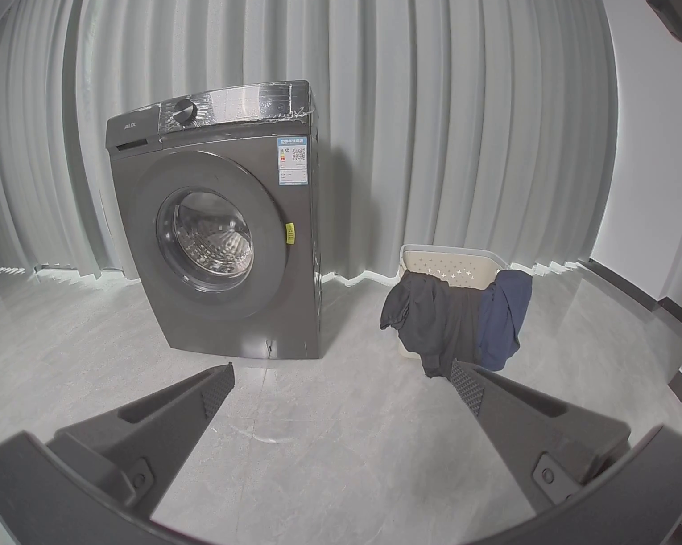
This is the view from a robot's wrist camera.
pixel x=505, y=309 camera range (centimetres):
60.6
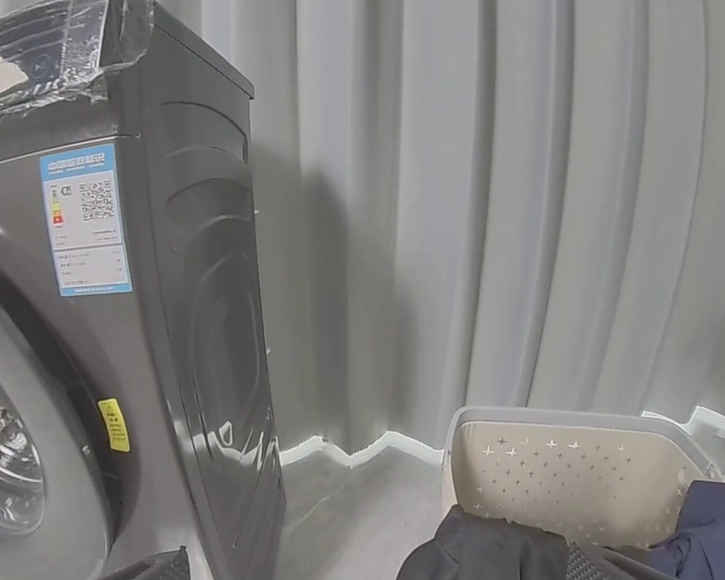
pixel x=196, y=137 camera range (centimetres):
39.5
